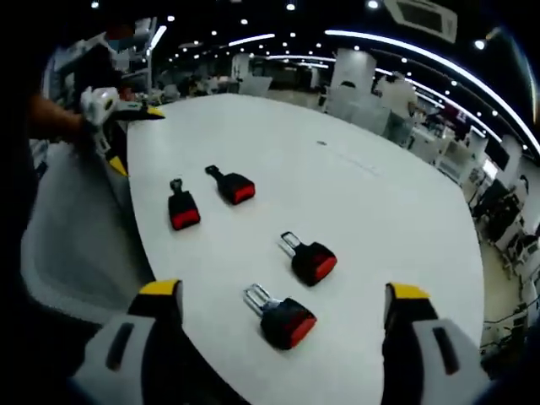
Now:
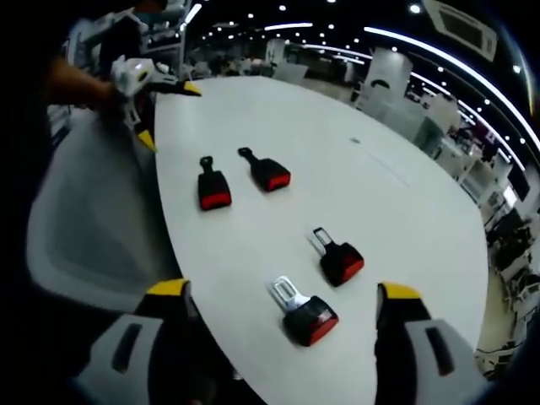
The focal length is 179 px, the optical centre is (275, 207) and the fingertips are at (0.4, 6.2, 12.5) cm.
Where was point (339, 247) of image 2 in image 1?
[308, 247]
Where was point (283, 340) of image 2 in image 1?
[263, 344]
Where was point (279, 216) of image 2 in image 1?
[247, 226]
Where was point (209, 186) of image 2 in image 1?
[179, 207]
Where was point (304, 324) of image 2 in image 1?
[281, 327]
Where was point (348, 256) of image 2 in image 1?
[318, 254]
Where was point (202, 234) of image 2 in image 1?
[176, 253]
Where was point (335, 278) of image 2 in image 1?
[308, 278]
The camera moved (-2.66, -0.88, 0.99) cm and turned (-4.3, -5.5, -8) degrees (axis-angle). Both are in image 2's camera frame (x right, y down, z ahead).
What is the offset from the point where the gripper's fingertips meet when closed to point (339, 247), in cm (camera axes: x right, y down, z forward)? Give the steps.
Same point in image 1: (308, 247)
Lens distortion: too large to triangulate
Estimated depth ≈ 23.0 cm
Right of the camera ≈ 8.8 cm
Down from the camera ≈ 5.4 cm
Offset = (right, down, depth) - fingertips = (8.8, 5.4, 23.0) - (0.4, 6.2, 12.5) = (8.4, -0.8, 10.5) cm
Between the fingers? no
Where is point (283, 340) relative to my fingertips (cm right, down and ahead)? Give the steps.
Same point in image 1: (263, 344)
Lens distortion: too large to triangulate
Estimated depth ≈ 16.0 cm
Right of the camera ≈ 1.0 cm
Down from the camera ≈ 14.8 cm
Offset = (right, down, depth) - fingertips = (1.0, 14.8, 16.0) - (0.4, 6.2, 12.5) = (0.6, 8.6, 3.5) cm
Between the fingers? no
